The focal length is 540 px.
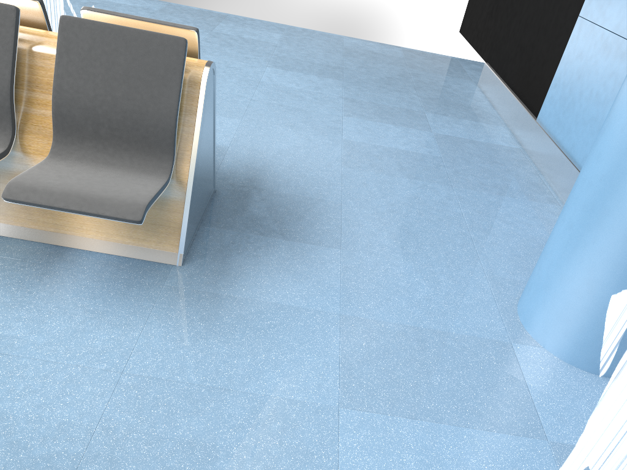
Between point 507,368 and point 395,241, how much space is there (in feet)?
2.98

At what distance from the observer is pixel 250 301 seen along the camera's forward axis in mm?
2239

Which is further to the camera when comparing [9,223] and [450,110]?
[450,110]

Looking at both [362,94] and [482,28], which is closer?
[362,94]

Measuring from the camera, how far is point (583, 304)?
2131 millimetres

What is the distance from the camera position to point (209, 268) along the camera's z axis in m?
2.37

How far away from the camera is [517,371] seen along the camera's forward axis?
2.16 meters

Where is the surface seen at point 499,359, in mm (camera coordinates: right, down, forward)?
(755, 505, 2199)

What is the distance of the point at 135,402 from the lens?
1723 mm

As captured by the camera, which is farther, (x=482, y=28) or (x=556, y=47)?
(x=482, y=28)

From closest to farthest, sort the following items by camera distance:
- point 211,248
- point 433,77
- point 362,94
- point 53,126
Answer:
point 53,126 < point 211,248 < point 362,94 < point 433,77

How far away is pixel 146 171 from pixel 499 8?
6.14 m

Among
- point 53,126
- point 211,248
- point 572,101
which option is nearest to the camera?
point 53,126

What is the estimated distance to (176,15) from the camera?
6301mm

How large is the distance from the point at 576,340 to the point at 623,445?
1.20 m

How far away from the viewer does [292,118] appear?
13.5ft

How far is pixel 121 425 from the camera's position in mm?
1648

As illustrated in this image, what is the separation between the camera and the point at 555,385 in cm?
213

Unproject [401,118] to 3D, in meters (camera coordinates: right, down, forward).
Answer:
(0.74, -0.98, 4.56)

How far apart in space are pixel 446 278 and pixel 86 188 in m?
1.65

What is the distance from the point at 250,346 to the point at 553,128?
10.1 ft

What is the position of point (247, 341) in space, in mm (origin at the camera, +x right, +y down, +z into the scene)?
(-247, 401, 2038)

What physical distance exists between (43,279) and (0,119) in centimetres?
67
